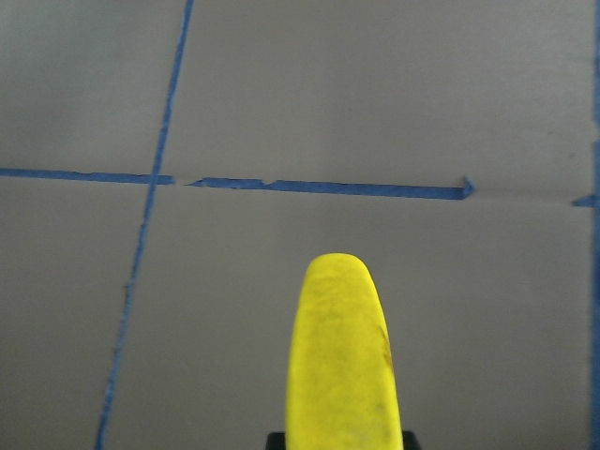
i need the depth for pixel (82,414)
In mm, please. Approx. 419 millimetres
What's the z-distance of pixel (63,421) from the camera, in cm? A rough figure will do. Approx. 43 centimetres
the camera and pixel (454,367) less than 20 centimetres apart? No
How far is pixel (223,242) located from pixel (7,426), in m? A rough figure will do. Approx. 0.31 metres
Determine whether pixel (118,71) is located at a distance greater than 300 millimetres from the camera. Yes
